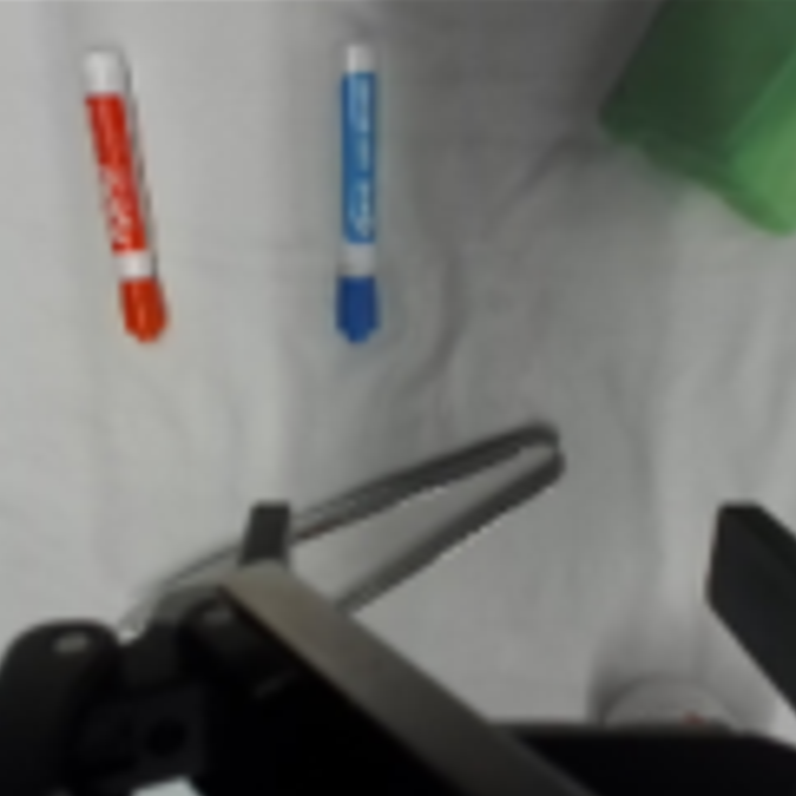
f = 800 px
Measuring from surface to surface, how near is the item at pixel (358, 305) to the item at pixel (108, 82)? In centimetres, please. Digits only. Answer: 8.1
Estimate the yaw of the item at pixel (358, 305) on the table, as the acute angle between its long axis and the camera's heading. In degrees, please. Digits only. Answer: 1
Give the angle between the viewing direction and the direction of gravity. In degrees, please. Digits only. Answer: 16
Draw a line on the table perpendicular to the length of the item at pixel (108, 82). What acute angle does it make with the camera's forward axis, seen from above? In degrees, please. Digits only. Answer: 85
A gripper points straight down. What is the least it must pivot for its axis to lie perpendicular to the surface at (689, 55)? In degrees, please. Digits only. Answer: 48
